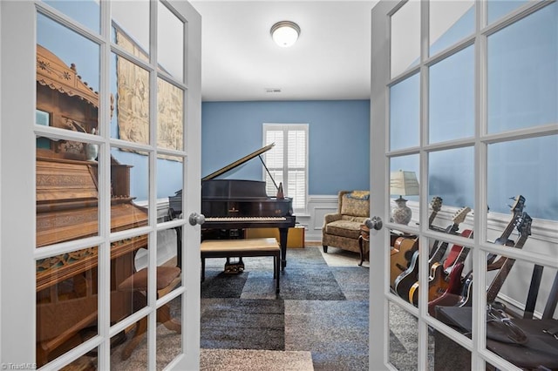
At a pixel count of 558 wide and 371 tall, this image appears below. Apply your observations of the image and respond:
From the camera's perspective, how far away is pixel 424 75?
934 millimetres

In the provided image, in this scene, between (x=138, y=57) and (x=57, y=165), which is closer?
(x=57, y=165)

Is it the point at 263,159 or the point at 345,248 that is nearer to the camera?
the point at 345,248

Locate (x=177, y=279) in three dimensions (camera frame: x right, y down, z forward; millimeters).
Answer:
(-482, 445, 1139)

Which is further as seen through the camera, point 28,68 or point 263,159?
point 263,159

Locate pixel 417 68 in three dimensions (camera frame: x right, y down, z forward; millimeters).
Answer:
(557, -472, 966)

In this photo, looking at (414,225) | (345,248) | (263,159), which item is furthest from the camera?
(263,159)

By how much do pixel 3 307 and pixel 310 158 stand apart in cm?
443

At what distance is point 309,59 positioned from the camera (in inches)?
123

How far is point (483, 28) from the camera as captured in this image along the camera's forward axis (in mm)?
736

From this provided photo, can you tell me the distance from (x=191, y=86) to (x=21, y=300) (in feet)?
3.31

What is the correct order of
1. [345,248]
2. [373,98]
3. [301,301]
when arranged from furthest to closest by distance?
[345,248] → [301,301] → [373,98]

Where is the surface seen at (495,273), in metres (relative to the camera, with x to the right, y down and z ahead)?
(0.67, 0.27, 0.74)

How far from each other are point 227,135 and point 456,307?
4.49 metres

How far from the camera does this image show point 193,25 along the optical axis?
121 centimetres

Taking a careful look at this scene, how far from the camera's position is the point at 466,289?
2.70ft

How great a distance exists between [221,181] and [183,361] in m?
2.24

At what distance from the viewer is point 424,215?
3.17 feet

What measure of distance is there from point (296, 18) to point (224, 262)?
303cm

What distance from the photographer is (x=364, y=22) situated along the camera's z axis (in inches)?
93.1

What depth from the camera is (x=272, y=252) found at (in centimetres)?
243

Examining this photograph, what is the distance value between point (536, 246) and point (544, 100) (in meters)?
0.39

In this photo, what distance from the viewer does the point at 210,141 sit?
4.78 m
